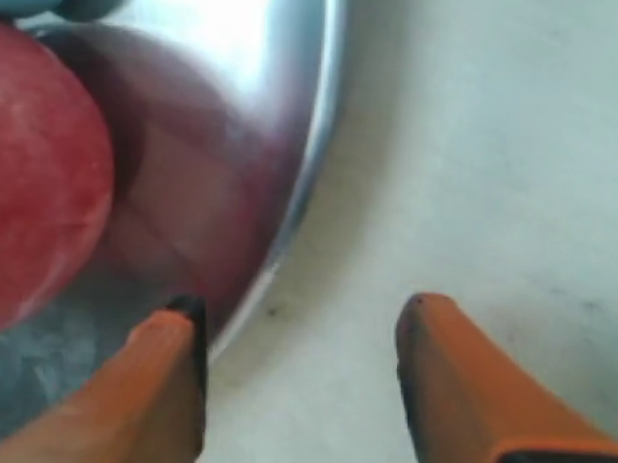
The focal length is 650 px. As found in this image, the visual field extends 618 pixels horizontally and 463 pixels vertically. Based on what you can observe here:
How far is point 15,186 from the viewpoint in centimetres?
14.0

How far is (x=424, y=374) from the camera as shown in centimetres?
10.7

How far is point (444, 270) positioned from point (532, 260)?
0.02m

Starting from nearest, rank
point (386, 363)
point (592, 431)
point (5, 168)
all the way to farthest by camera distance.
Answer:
1. point (592, 431)
2. point (5, 168)
3. point (386, 363)

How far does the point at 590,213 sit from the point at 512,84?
0.03 metres

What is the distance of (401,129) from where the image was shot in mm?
150

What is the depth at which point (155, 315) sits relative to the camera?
106 millimetres

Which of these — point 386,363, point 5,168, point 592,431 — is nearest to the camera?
point 592,431

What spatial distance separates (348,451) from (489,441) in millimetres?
107

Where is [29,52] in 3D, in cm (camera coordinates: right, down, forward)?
(-6.5, -4.2, 15.2)

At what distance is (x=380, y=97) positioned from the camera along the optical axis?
15.1 cm

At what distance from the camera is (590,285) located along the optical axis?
0.14m

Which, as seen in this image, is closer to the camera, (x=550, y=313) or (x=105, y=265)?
(x=550, y=313)

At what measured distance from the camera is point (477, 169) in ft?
0.48

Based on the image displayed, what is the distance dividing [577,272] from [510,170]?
0.03 metres

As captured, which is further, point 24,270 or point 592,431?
point 24,270

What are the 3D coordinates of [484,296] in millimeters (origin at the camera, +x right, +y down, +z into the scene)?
(40, 15, 152)

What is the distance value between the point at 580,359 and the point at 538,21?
0.07 meters

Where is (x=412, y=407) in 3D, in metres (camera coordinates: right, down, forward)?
(0.018, 0.030, 0.117)

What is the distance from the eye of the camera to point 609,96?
131mm

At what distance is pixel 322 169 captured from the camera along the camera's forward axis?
16.1 cm

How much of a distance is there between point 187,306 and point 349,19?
7.8 cm

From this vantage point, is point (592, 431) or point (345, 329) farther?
point (345, 329)
